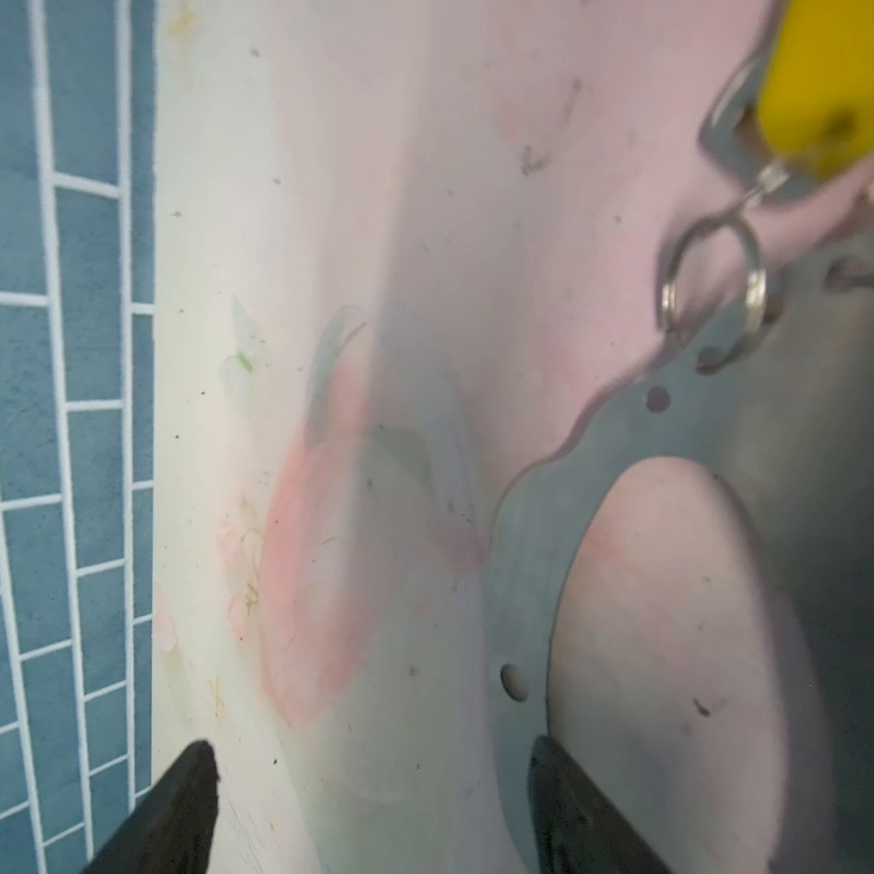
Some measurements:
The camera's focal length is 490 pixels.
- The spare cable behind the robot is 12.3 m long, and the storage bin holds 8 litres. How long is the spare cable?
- The spare cable is 12.3 m long.
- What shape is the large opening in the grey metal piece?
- An elongated oval
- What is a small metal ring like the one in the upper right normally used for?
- It is normally used for holding keys or tags together.
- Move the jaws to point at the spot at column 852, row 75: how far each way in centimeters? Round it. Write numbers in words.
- Right: seven centimetres, up: ten centimetres.
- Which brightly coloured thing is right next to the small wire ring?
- The yellow object
